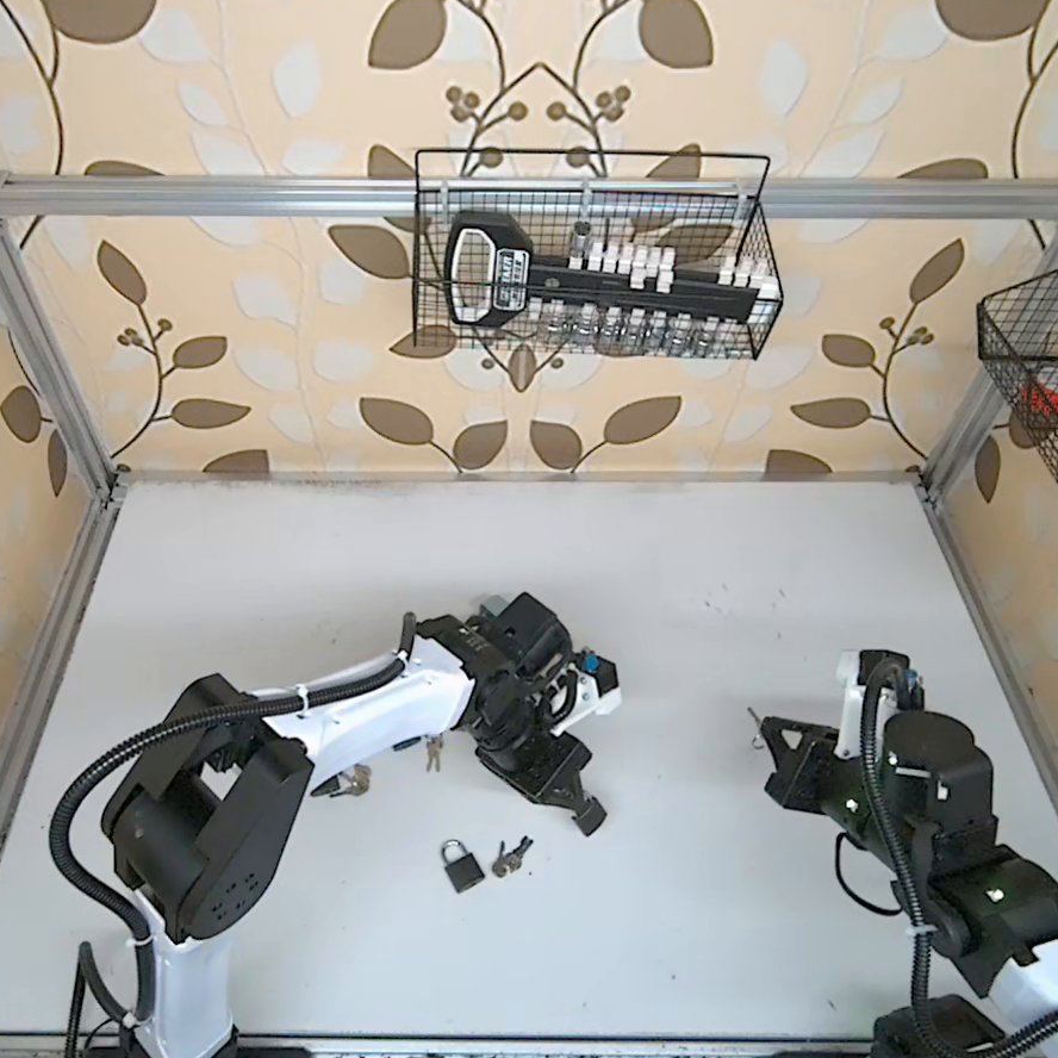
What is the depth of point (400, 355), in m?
1.112
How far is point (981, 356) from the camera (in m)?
0.911
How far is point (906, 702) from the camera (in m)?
0.683
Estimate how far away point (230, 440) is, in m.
1.218
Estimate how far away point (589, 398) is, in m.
1.158
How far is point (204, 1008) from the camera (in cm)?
61.4
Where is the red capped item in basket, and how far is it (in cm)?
(1053, 392), 89.7 cm
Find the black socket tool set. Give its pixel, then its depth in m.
(492, 271), 0.858 m
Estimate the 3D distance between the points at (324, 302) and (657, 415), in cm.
46.3
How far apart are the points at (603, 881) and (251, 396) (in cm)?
74.1
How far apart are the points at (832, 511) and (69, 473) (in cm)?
106.6
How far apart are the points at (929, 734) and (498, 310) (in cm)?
55.6
